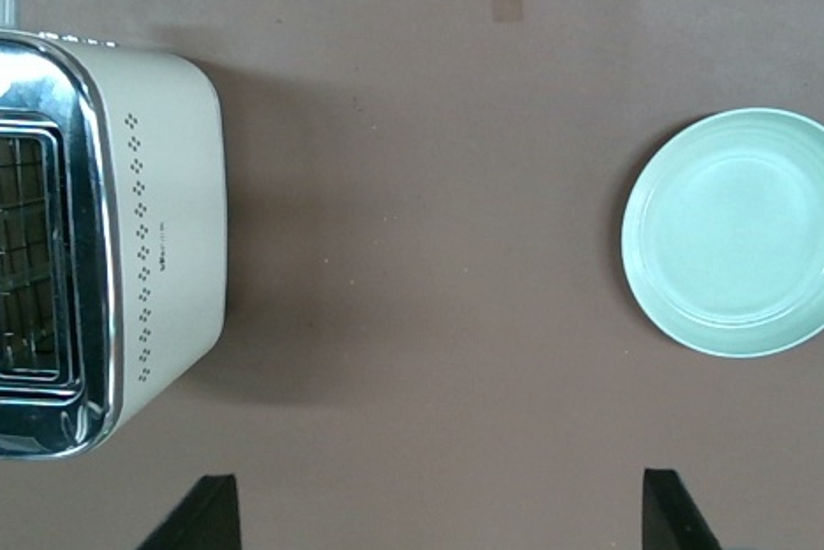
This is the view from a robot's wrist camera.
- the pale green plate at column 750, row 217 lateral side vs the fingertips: right
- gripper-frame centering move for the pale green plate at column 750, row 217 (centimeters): right 22.0, up 3.8
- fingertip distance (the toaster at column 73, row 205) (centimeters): 30.9
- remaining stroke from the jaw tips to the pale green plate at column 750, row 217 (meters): 0.385
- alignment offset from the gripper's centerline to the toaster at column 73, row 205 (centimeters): left 21.7, up 5.7
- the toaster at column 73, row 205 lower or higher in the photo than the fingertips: higher
